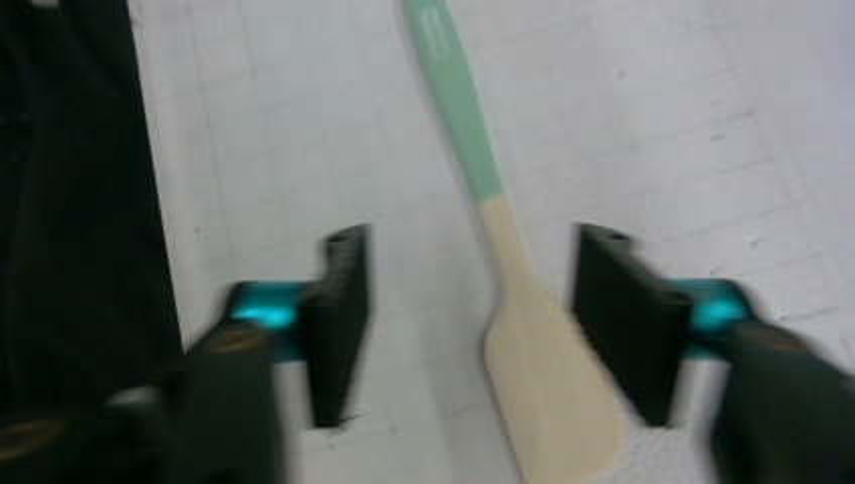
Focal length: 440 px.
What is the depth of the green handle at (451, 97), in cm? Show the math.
Actual size ≈ 1.7 cm
Endpoints: (435, 103), (474, 90)
Size in pixels = sqrt((474 - 435)^2 + (103 - 90)^2) = 41 px
Distance = focal length * actual size / size in pixels = 440 * 1.7 / 41 = 18.2 cm
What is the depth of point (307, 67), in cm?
18.8
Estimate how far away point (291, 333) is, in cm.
7.5
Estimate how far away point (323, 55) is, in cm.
18.9
